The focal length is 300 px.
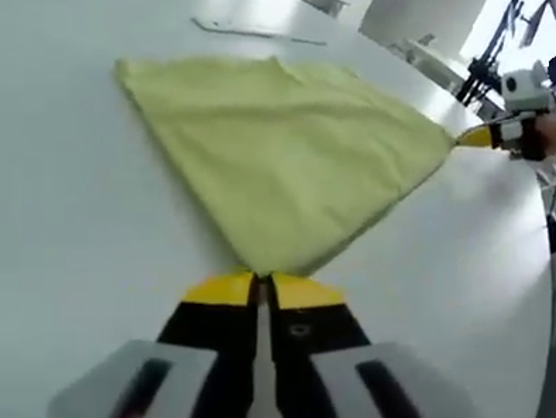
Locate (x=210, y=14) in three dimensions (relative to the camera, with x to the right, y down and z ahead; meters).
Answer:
(-0.110, -0.317, 0.407)

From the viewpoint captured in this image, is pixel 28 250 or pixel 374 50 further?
pixel 374 50

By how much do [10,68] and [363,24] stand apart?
565.9 cm

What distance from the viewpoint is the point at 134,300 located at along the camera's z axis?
114 millimetres

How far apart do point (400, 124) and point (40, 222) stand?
0.361m

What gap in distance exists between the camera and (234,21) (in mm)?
418

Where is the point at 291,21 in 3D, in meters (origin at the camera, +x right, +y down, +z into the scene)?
(0.035, -0.412, 0.569)

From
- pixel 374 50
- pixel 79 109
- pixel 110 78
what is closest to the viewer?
pixel 79 109

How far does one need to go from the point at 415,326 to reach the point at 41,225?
8.26 inches

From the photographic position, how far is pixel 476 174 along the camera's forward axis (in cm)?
37.1

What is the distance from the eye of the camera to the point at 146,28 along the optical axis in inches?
11.29

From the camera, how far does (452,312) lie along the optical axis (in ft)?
0.576

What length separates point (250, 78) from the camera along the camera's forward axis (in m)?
0.276

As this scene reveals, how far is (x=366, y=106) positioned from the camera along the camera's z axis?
32.2 centimetres

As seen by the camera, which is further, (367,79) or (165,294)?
(367,79)

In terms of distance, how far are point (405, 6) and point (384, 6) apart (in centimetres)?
40.4

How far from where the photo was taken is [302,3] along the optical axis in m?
0.892

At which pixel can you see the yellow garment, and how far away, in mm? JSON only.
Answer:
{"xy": [282, 150], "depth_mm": 212}
